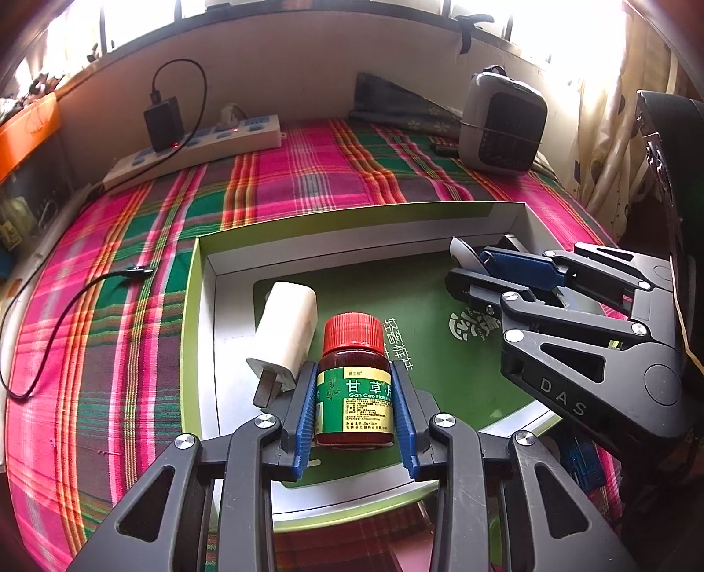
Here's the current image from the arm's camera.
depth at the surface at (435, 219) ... 6.8 inches.
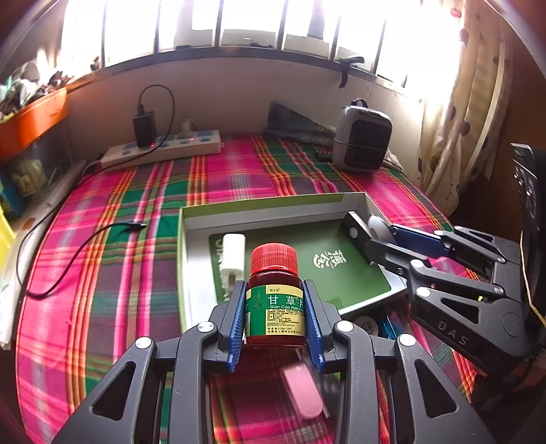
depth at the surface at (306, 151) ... 17.4 inches.
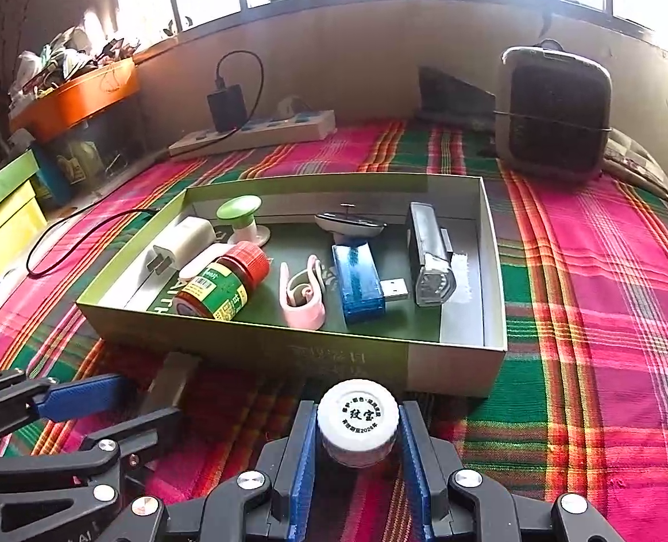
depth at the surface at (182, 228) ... 10.1 inches.
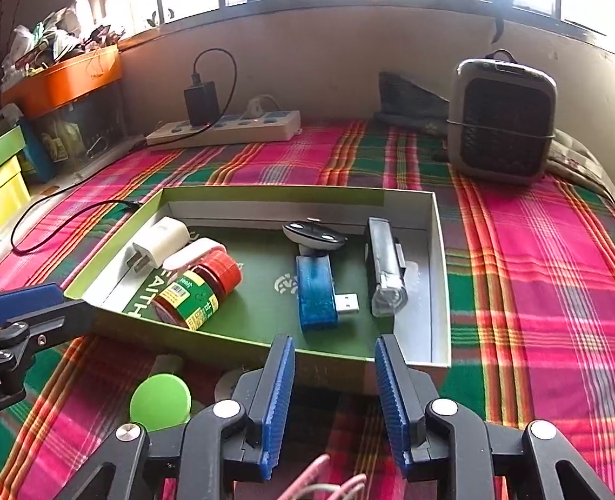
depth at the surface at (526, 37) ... 13.6 inches.
